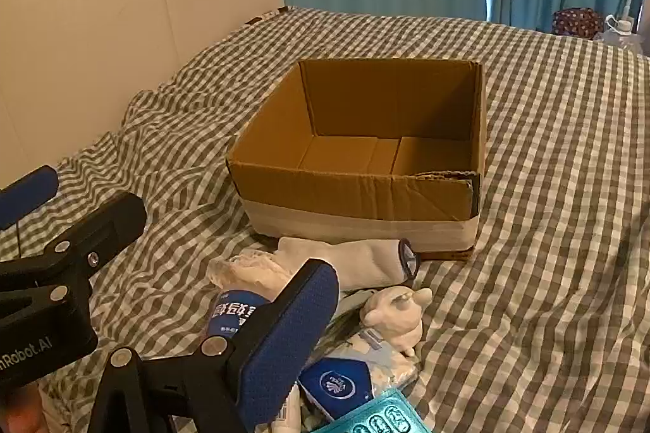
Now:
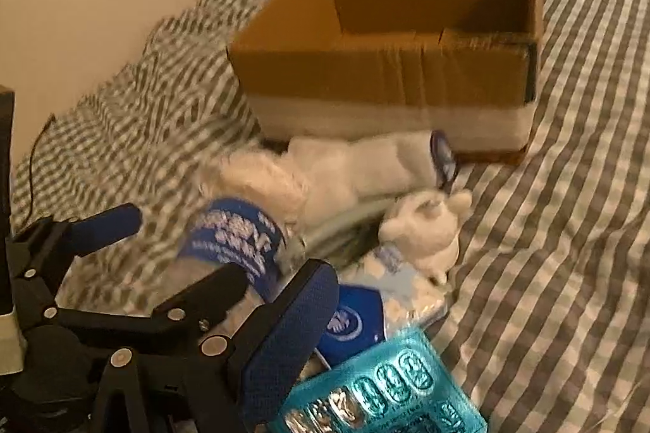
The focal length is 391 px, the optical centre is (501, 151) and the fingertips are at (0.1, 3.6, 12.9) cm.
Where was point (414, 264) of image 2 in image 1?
[390, 342]
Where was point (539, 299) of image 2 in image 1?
[486, 366]
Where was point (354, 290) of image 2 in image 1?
[346, 362]
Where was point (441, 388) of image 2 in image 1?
[417, 432]
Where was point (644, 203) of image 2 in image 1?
[569, 289]
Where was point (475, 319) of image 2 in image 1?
[438, 382]
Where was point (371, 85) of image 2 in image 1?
[349, 202]
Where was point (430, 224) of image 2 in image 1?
[402, 313]
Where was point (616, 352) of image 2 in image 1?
[548, 403]
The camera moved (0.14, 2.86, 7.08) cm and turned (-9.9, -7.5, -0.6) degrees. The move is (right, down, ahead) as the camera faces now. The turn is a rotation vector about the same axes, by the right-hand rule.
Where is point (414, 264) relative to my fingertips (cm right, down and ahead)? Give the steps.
Same point in image 1: (390, 342)
Lens distortion: too large to triangulate
Depth by eye ≈ 21.8 cm
Right of the camera ≈ -5.1 cm
Down from the camera ≈ 6.6 cm
From the fingertips = (right, down, depth) − fingertips = (-5.1, 6.6, 21.8) − (0.1, 3.6, 12.9) = (-5.2, 3.0, 8.9) cm
Between the fingers? no
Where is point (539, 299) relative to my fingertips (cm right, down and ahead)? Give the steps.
Same point in image 1: (486, 366)
Lens distortion: too large to triangulate
Depth by eye ≈ 20.5 cm
Right of the camera ≈ 2.1 cm
Down from the camera ≈ 8.2 cm
From the fingertips = (right, down, depth) − fingertips = (2.1, 8.2, 20.5) − (0.1, 3.6, 12.9) = (2.0, 4.6, 7.6) cm
Between the fingers? no
